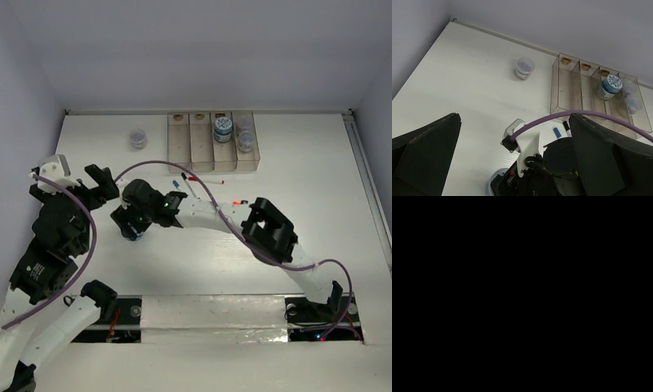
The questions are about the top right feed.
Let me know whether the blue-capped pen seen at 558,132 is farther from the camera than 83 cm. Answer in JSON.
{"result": false}
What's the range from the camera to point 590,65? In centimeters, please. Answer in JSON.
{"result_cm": 67.3}
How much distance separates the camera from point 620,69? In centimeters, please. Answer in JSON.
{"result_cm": 77.1}
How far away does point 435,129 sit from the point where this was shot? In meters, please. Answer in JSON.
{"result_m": 0.110}
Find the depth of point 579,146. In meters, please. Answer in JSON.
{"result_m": 0.129}
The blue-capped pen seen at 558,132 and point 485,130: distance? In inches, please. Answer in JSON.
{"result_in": 8.1}
